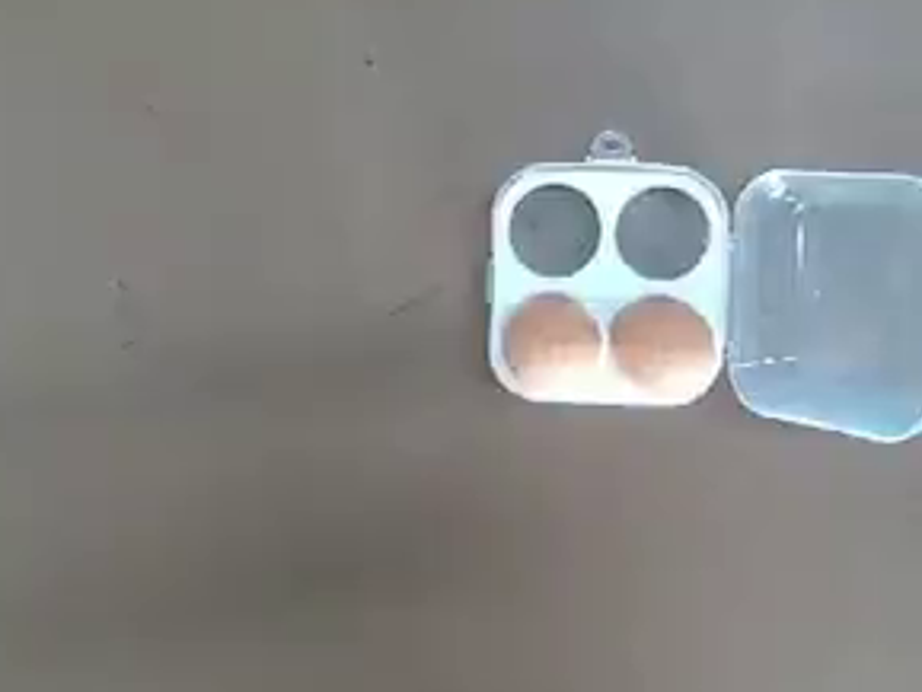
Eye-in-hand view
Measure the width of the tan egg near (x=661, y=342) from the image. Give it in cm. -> 4.3cm
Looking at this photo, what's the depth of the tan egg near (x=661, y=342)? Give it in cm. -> 52.5cm
